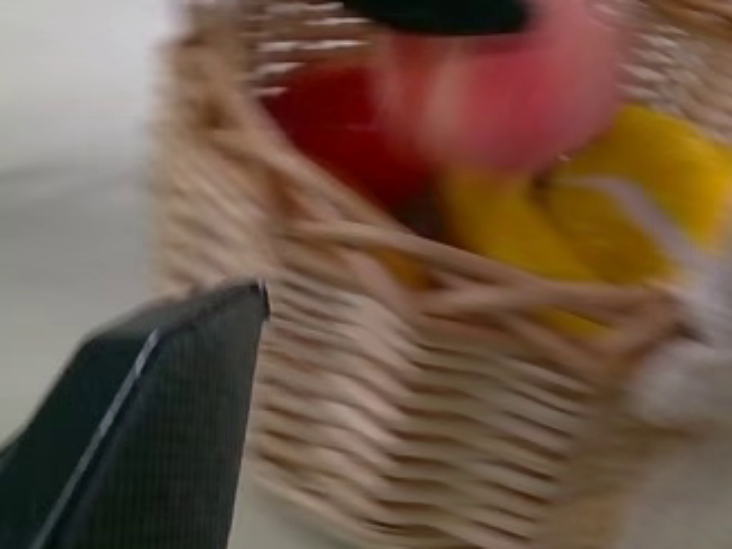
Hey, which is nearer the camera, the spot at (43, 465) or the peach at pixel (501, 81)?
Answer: spot at (43, 465)
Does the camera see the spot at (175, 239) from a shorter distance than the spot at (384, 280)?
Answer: No.
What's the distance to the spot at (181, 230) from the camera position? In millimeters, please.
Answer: 208
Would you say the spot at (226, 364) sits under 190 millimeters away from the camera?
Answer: Yes.
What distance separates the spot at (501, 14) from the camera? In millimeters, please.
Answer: 171
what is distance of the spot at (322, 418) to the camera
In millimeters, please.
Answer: 194
